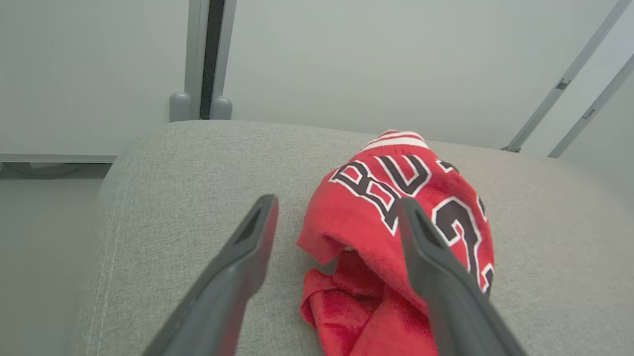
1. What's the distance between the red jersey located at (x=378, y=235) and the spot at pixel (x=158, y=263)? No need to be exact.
15cm
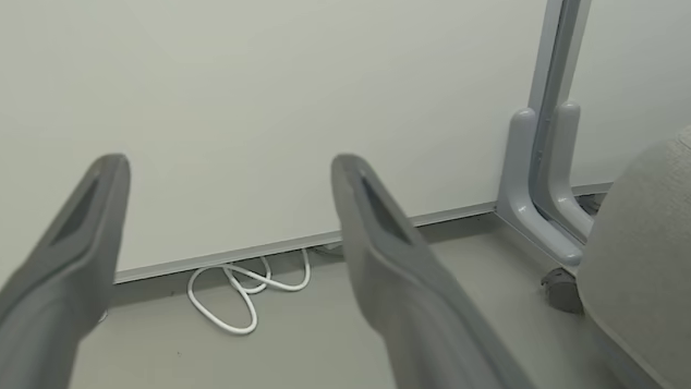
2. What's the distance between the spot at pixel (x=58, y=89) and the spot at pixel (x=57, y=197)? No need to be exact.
15cm
